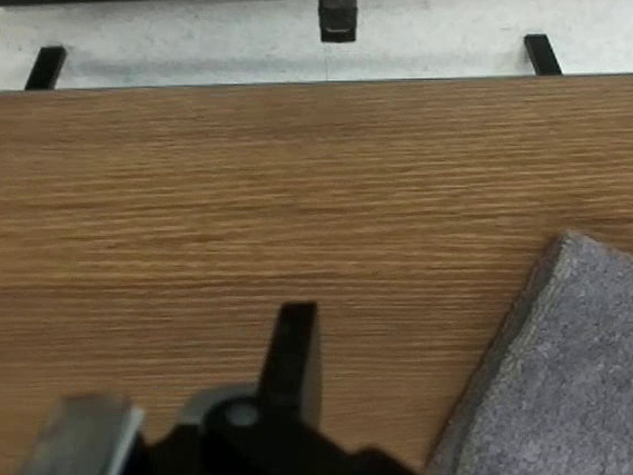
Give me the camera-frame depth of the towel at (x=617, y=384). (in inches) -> 18.5in
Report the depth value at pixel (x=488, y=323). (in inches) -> 19.4in
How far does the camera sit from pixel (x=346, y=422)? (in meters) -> 0.504m
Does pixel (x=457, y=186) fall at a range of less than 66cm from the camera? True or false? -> true
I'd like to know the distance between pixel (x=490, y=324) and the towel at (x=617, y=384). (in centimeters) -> 8.4cm
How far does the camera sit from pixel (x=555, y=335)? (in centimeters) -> 46.4cm
